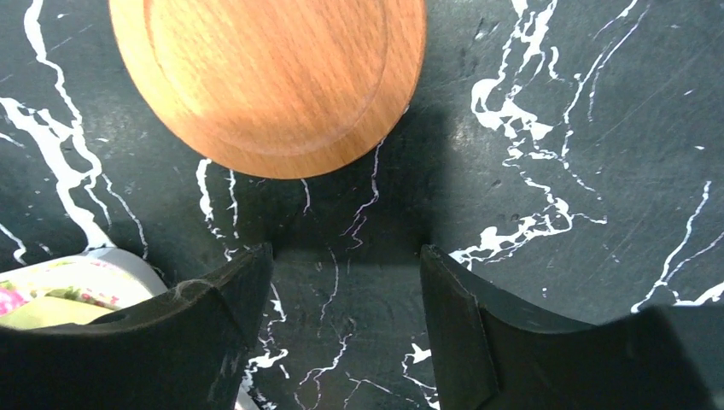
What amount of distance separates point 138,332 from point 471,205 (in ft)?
0.374

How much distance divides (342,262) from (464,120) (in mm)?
75

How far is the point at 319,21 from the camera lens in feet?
0.344

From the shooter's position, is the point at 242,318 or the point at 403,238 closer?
the point at 242,318

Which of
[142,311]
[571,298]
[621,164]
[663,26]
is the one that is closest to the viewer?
[142,311]

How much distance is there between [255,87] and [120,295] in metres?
0.118

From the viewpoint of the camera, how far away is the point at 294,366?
0.627 ft

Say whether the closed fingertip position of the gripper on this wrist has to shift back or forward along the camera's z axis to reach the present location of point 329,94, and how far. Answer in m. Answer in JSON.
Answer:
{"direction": "back", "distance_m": 0.035}

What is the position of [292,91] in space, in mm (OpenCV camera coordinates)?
(-22, -36, 115)

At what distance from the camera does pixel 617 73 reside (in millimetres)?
115

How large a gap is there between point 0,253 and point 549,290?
23.8cm

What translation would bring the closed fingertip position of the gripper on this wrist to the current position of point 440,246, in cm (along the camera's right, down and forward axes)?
(3.9, -0.2, 0.1)

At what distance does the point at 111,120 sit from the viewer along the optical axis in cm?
12.7

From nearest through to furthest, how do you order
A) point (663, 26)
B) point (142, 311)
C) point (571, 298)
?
point (142, 311) < point (663, 26) < point (571, 298)

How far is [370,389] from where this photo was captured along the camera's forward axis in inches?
7.86

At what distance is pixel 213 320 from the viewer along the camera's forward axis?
90mm

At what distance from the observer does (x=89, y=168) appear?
136 millimetres

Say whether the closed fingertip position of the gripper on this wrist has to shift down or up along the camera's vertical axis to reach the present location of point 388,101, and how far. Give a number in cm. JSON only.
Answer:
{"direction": "up", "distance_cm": 5.1}

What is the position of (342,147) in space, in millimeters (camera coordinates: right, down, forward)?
(-7, -20, 122)

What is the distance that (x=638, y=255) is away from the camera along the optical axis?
15.1cm

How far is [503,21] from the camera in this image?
109 millimetres

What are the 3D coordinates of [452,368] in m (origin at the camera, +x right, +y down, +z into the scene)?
(0.024, 0.042, 0.098)

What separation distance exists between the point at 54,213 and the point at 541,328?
17.6cm

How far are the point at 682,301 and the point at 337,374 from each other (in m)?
0.165

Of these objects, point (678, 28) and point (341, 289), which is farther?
point (341, 289)

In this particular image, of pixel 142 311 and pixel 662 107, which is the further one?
pixel 662 107

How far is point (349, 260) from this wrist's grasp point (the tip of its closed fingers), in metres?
0.008
